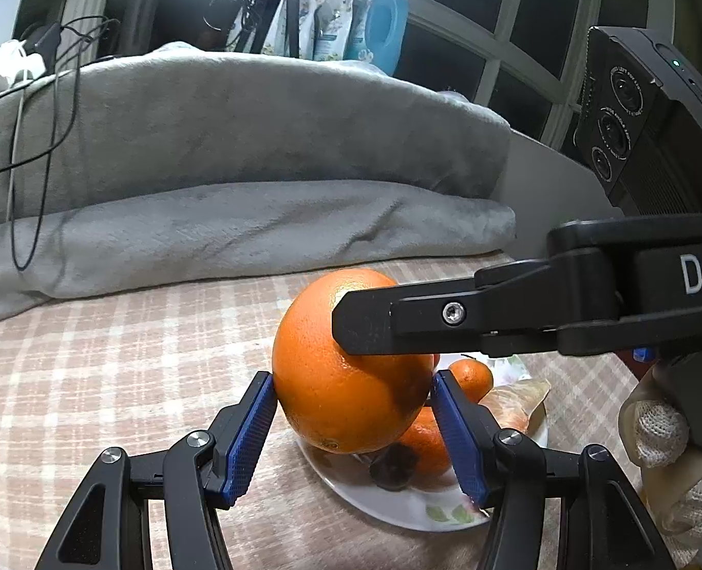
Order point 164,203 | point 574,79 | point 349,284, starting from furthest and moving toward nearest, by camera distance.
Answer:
point 574,79
point 164,203
point 349,284

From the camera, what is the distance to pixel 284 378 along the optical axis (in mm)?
101

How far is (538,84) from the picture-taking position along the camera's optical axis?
1206 mm

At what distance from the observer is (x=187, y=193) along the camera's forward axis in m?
0.247

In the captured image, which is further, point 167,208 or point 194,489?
point 167,208

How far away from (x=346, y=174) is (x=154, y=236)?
0.674 ft

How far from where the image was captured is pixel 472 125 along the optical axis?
34.9cm

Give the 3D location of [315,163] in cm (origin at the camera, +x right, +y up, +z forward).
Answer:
(-3.6, 12.4, 30.5)

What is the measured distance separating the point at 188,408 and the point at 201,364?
37mm

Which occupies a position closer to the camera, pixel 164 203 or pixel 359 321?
pixel 359 321

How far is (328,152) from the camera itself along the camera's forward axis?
303mm

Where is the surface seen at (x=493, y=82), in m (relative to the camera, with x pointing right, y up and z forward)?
(0.647, 0.935, 1.121)

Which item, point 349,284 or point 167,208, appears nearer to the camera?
point 349,284

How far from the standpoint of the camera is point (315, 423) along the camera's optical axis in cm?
9.5

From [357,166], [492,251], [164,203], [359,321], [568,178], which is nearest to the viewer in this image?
[359,321]

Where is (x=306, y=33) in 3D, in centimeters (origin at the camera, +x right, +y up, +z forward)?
(-9.2, 51.7, 49.1)

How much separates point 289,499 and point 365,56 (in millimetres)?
702

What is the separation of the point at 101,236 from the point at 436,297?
266 millimetres

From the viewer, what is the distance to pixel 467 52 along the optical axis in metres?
1.027

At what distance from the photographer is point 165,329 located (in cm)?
21.2

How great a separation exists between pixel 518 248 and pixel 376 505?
594 mm

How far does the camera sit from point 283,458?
16.0cm

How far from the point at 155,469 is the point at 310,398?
0.053m
